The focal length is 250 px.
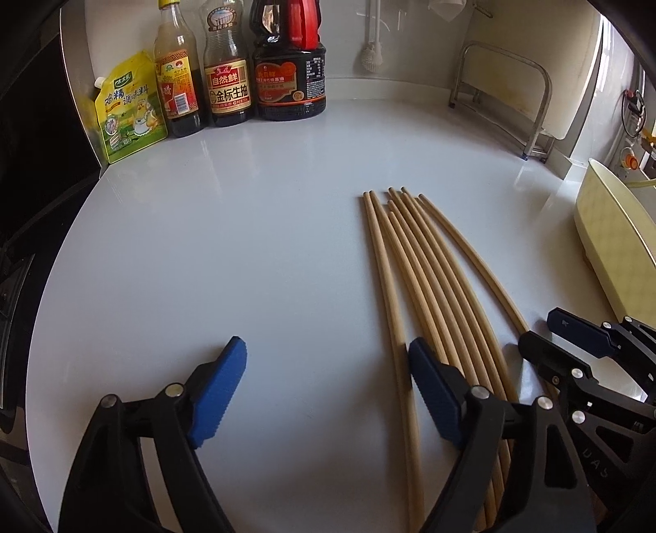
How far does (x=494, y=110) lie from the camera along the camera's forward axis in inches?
13.74

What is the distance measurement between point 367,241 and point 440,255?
5.1 cm

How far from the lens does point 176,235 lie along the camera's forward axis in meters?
0.17

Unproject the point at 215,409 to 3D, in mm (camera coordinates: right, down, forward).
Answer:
(-39, 47, 72)

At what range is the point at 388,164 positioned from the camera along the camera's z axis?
0.741 ft

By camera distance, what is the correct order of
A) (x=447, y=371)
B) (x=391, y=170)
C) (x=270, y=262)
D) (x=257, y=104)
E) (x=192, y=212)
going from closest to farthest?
(x=447, y=371) < (x=270, y=262) < (x=192, y=212) < (x=391, y=170) < (x=257, y=104)

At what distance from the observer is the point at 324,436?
0.10 m

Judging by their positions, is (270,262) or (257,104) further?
(257,104)

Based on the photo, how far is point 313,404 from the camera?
108 millimetres

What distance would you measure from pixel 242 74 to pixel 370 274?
0.32 metres

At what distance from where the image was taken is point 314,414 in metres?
0.10

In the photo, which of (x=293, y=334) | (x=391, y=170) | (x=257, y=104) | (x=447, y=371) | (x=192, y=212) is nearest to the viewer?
(x=447, y=371)

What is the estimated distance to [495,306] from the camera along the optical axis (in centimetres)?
13.7

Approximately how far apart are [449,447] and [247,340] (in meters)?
0.12

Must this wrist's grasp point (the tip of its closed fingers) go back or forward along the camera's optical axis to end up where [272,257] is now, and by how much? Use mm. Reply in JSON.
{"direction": "forward", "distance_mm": 28}

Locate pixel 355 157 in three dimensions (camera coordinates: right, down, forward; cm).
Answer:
(2.9, -11.9, 23.3)

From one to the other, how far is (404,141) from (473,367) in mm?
259

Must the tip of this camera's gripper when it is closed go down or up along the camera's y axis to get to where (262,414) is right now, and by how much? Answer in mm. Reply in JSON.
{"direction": "down", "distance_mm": 32}

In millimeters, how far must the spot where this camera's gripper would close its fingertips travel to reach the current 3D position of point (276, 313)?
31

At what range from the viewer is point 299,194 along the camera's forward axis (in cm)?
19.6

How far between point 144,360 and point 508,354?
220 millimetres

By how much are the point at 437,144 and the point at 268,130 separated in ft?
0.71

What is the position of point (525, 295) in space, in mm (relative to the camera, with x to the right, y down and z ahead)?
(145, 15, 141)

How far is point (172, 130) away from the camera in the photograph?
0.937ft

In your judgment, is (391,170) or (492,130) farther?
(492,130)

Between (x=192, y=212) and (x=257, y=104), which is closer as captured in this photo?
(x=192, y=212)

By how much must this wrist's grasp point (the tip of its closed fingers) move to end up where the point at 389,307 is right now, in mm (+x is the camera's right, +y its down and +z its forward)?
(35, -17, 5)
